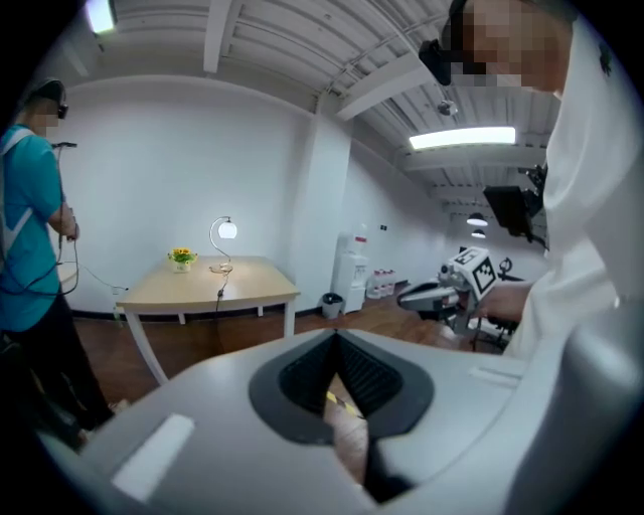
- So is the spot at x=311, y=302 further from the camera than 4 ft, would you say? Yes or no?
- Yes
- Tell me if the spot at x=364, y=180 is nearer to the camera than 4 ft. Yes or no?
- No
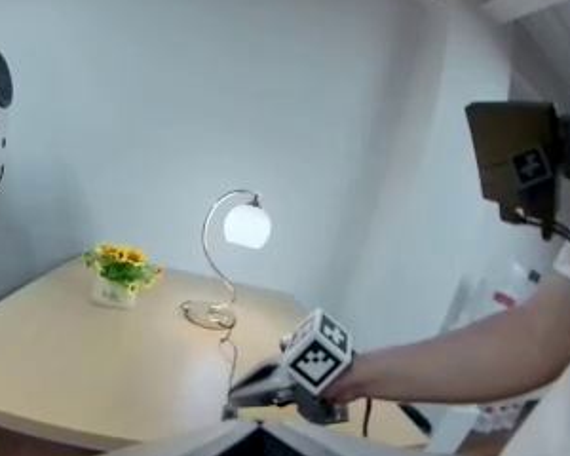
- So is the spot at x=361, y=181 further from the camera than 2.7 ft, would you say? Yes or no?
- Yes
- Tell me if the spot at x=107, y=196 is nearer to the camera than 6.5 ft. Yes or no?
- Yes
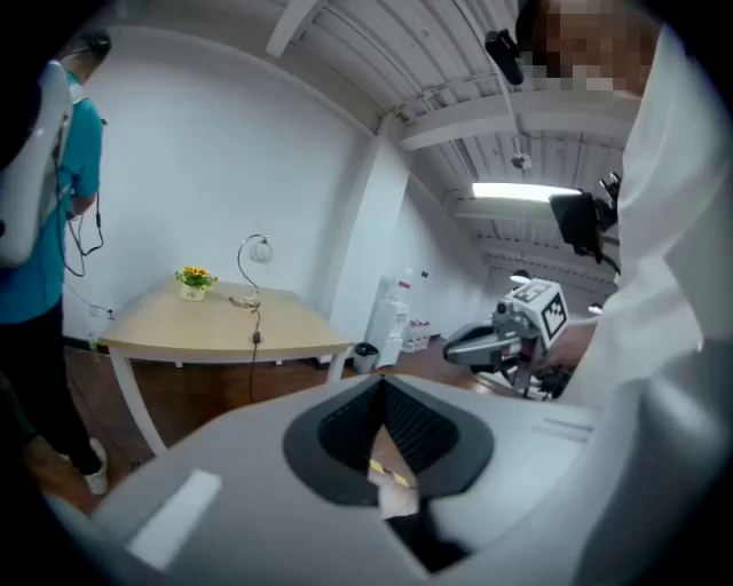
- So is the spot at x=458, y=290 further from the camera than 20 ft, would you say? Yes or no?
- No
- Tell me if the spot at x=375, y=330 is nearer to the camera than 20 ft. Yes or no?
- Yes
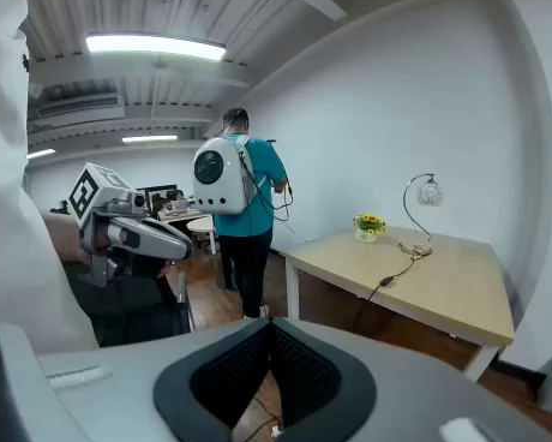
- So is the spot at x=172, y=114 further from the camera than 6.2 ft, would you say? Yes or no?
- Yes
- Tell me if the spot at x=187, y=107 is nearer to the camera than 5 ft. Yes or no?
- No
